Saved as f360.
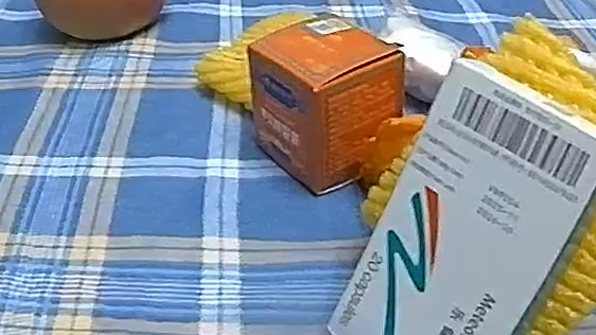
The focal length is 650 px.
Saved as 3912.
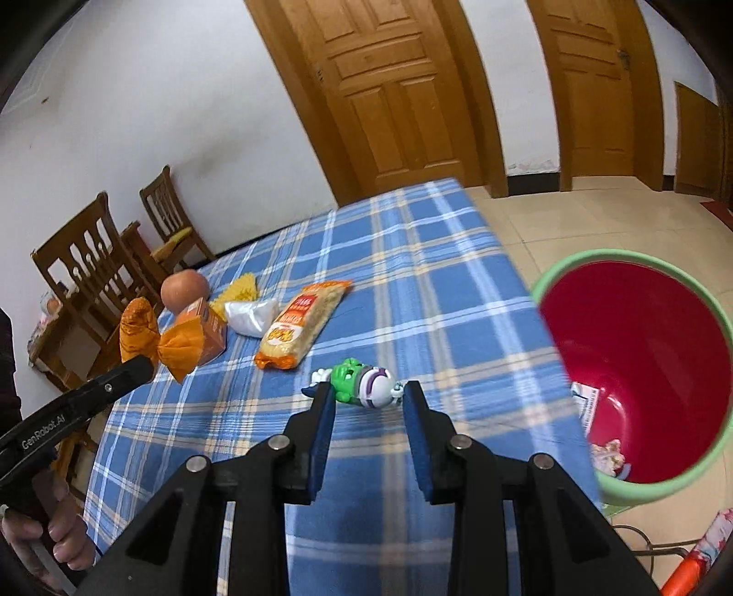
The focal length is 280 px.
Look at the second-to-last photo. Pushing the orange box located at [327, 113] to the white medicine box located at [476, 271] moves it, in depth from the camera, closer
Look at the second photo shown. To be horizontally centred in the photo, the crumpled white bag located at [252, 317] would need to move right.
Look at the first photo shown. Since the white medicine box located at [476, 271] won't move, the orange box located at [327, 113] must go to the right in the image to meet it.
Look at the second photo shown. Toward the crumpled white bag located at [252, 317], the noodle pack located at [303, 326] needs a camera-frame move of 5.4 centimeters to the left, 0.8 centimeters up and 2.3 centimeters forward.
